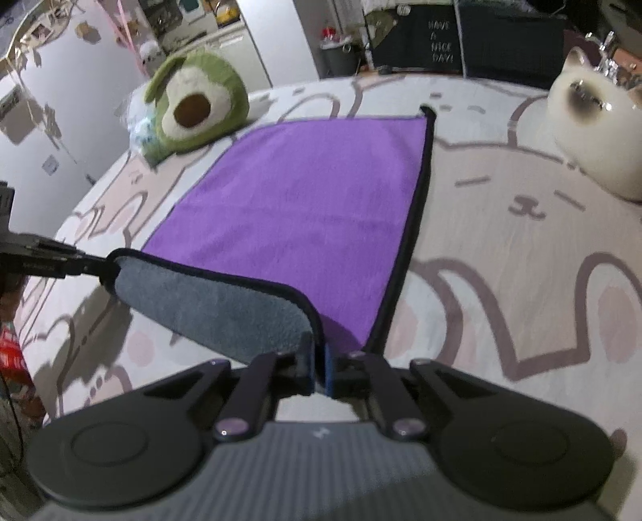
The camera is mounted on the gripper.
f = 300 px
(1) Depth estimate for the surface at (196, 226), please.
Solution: 30.3 centimetres.
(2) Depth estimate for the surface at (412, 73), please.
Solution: 161.5 centimetres.
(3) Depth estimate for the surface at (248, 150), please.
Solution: 37.6 centimetres.
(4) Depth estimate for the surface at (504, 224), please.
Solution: 20.5 centimetres.
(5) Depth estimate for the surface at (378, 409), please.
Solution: 6.4 centimetres.
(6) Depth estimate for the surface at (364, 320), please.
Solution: 19.1 centimetres.
